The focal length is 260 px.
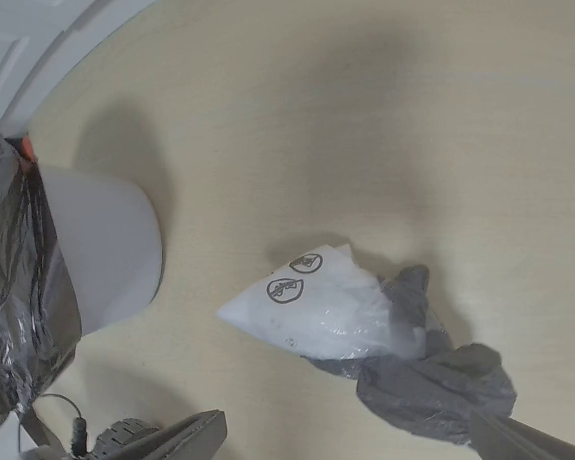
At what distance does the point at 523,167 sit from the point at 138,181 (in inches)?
16.56

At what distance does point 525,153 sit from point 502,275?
0.352 ft

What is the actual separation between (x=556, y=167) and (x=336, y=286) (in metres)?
0.215

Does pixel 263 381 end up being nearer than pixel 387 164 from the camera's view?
No

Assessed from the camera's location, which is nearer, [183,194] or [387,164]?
[387,164]

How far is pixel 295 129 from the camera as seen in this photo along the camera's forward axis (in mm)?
246

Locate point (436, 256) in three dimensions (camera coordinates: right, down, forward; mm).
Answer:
(122, 19, 194)

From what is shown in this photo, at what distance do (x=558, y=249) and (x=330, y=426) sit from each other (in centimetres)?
28.5

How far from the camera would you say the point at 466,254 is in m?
0.184

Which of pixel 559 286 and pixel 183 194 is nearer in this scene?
pixel 559 286

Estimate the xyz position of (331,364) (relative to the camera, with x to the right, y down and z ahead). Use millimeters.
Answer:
(27, 90, 160)

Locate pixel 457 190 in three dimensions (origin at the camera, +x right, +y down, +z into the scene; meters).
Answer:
(0.136, -0.037, 0.189)

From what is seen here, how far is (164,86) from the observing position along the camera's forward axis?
322 mm

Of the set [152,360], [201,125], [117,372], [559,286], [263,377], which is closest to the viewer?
[559,286]

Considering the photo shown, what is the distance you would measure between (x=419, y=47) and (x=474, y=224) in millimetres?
169

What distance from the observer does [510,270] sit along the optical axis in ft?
0.549

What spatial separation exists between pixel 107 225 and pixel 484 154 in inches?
13.62

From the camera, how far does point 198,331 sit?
293mm

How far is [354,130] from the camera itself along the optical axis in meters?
0.224

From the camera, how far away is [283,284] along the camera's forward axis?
0.588 feet

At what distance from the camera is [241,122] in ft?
0.888

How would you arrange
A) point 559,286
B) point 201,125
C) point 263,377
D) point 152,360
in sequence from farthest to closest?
point 152,360 → point 201,125 → point 263,377 → point 559,286

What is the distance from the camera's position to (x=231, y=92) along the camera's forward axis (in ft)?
0.909
